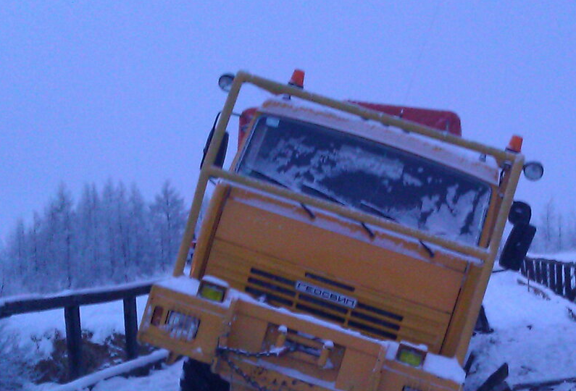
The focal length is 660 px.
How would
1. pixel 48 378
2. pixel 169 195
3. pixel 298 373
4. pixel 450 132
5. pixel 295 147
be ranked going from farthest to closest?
pixel 169 195
pixel 48 378
pixel 450 132
pixel 295 147
pixel 298 373

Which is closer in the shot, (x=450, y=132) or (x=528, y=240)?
(x=528, y=240)

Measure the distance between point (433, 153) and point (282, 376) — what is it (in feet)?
7.64

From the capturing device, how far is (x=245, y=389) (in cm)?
530

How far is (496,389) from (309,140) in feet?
9.32

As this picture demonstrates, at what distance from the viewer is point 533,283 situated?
18041 mm

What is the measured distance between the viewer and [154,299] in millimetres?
5017

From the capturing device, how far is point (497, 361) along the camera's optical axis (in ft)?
27.7

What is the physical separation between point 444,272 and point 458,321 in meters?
0.41

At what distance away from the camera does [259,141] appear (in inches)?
234

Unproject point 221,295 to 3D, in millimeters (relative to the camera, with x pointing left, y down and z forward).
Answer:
(510, 767, 5119)

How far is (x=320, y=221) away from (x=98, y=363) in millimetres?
14628

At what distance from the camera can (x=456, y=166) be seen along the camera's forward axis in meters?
5.72

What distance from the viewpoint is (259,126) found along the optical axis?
596cm

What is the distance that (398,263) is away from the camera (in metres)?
5.26

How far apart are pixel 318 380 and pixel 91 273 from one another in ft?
190

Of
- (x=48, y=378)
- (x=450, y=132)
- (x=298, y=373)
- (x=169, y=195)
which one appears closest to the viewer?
(x=298, y=373)

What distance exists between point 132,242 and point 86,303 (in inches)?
2341

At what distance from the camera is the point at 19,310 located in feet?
19.2

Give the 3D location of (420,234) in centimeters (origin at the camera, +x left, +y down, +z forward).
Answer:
(-106, 31, 520)

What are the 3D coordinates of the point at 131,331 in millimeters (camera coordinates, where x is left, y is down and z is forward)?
(1867, 1630, 8043)

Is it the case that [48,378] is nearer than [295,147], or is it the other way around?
[295,147]

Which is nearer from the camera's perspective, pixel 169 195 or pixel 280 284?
pixel 280 284
